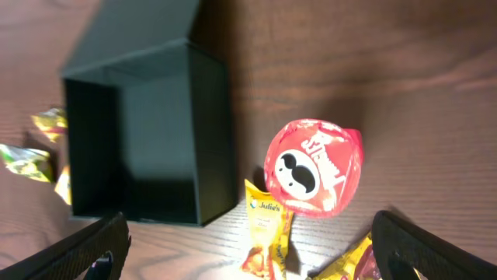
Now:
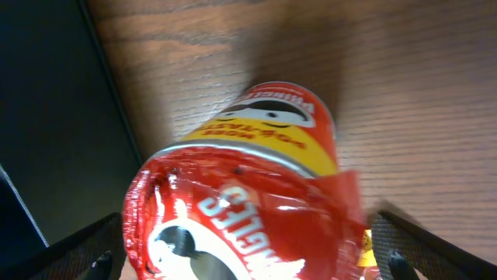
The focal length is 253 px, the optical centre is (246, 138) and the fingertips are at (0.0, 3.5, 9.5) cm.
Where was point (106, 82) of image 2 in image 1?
[229, 120]
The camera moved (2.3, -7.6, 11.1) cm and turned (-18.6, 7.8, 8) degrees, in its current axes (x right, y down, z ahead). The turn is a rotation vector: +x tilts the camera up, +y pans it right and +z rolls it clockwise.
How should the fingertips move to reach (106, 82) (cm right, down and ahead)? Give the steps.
Same point in image 1: (229, 120)
Lens distortion: small
With the camera's turn undone = (229, 120) rotated by (18.6, -7.8, -8) degrees = (182, 37)
Disparity in x = 182 - 106 = 76 px
Pixels from centre = 182 - 246 = -64 px
Depth = (focal length * move right - pixels from centre * move ahead) / disparity = (253 * 2.3 - (-64) * 11.1) / 76 = (581.9 - (-710.4)) / 76 = 1292.3 / 76 = 17.0 cm
Right of the camera = (x - centre x) * depth / focal length = (106 - 246) * 17.0 / 253 = -9.4 cm
Down from the camera = (y - centre y) * depth / focal length = (82 - 138) * 17.0 / 253 = -3.8 cm
Offset = (right, down, depth) - fingertips = (-9.4, -3.8, 17.0) - (0.0, 3.5, 9.5) = (-9.4, -7.3, 7.5) cm
Would closing now pinch that exact spot? no
